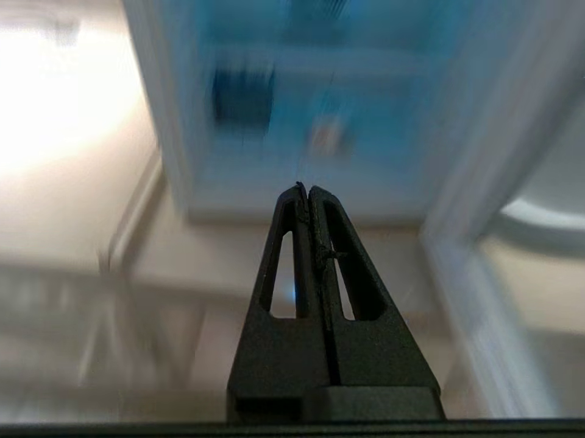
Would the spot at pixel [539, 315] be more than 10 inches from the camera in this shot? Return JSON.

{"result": true}

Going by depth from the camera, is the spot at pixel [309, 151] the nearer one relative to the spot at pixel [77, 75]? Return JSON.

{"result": true}

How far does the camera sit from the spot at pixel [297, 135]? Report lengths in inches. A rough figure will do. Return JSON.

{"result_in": 24}

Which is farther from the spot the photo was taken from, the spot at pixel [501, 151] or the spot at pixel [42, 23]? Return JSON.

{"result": "spot at pixel [42, 23]"}

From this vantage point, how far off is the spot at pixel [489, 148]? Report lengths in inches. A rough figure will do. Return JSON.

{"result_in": 15}

